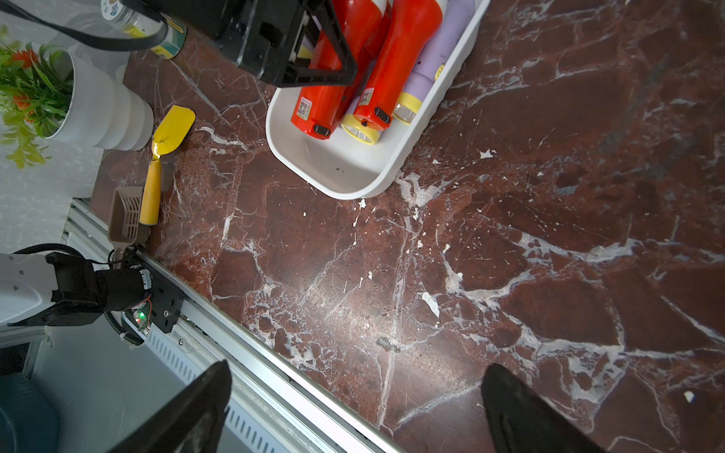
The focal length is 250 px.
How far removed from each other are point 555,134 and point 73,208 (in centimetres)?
88.8

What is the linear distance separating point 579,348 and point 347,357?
0.231 metres

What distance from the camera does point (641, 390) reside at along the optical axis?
0.213 metres

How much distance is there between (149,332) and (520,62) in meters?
0.650

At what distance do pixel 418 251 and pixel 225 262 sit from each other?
0.953 feet

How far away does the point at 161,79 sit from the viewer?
1.566 feet

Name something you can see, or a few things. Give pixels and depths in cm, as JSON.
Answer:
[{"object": "bench", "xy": [548, 236], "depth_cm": 24.3}]

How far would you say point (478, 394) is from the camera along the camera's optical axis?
257 mm

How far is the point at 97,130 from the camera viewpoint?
1.328ft

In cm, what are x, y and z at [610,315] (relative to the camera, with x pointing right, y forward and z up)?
(22.5, 22.3, -7.2)

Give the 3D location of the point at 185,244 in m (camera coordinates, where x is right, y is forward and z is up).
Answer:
(-0.281, 0.429, -0.026)

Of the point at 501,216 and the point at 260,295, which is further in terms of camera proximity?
the point at 260,295

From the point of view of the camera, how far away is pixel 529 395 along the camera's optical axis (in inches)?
2.90

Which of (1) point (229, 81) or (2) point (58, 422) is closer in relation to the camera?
(1) point (229, 81)

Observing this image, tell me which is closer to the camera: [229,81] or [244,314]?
[244,314]

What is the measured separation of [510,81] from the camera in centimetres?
26.2

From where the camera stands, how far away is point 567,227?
23.8 cm

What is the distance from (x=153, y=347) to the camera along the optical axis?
442 mm
